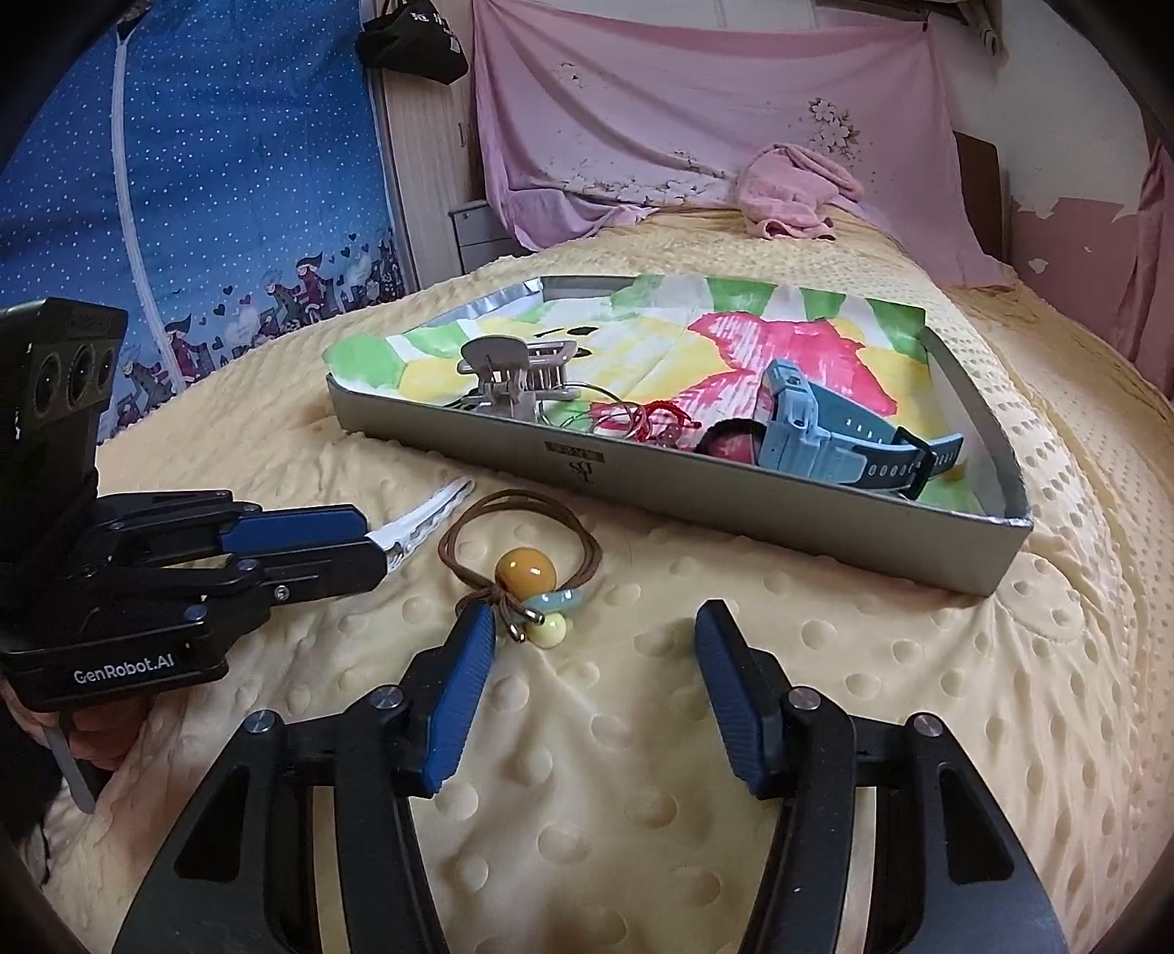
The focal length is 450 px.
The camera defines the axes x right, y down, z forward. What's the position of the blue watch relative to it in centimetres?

(7.9, -2.0, 13.9)

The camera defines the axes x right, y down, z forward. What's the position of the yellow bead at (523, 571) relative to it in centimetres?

(-1.9, 2.1, 12.6)

